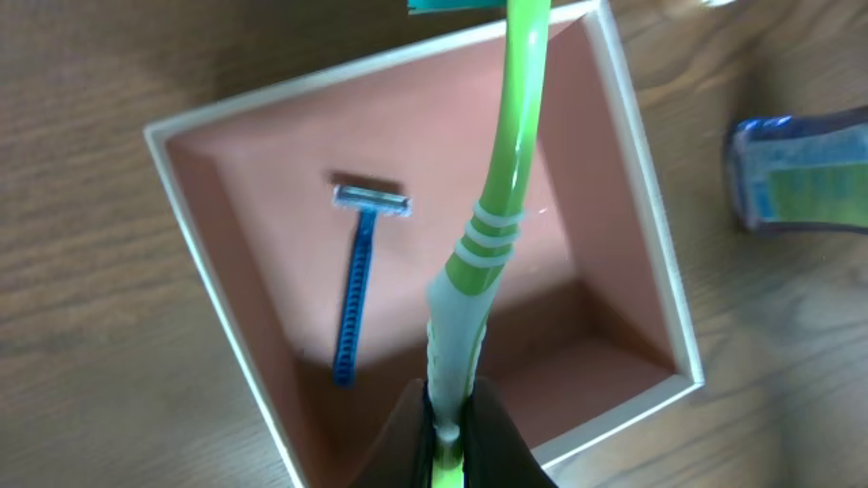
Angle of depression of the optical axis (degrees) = 76°
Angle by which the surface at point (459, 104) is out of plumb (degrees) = 90°
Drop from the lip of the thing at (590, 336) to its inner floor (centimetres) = 8.8 cm
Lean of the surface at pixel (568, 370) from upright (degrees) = 0°
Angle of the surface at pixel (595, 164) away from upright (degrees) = 1°
